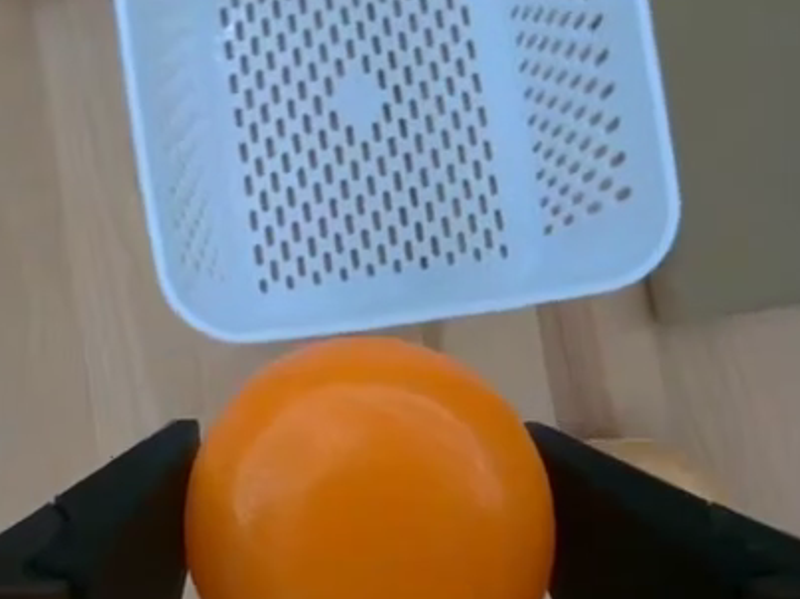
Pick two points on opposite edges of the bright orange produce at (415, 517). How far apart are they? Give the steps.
Actual size ≈ 4.6 cm
Edges: (187, 517), (552, 517)
Apparent size = 552 − 187 = 365 px
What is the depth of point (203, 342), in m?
0.258
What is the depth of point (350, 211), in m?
0.257
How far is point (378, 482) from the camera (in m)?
0.074
